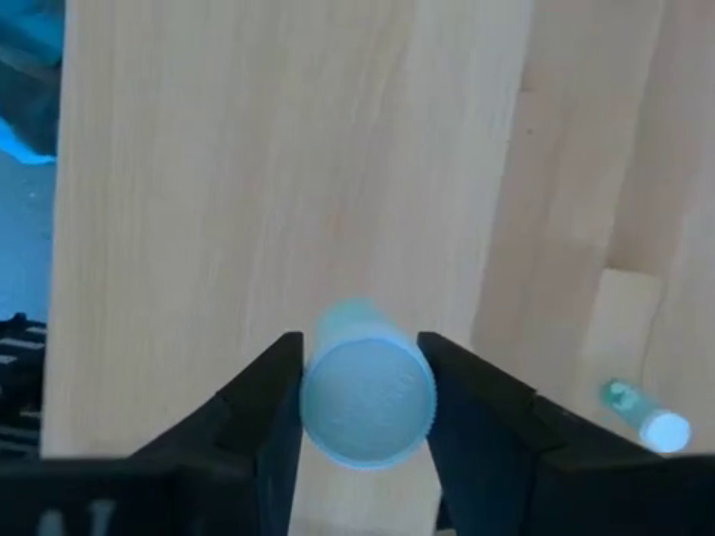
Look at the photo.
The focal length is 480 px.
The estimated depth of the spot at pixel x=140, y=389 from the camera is 21.4 centimetres.
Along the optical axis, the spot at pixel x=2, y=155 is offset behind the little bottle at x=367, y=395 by 107.3 centimetres.
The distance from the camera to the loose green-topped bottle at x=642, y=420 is 33.9 centimetres.
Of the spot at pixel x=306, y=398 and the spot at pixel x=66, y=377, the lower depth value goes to the spot at pixel x=306, y=398.
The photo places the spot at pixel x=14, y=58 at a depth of 104.1 centimetres.
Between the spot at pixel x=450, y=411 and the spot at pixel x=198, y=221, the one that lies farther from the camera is the spot at pixel x=198, y=221.
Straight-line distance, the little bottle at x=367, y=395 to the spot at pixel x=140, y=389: 17.1 centimetres.
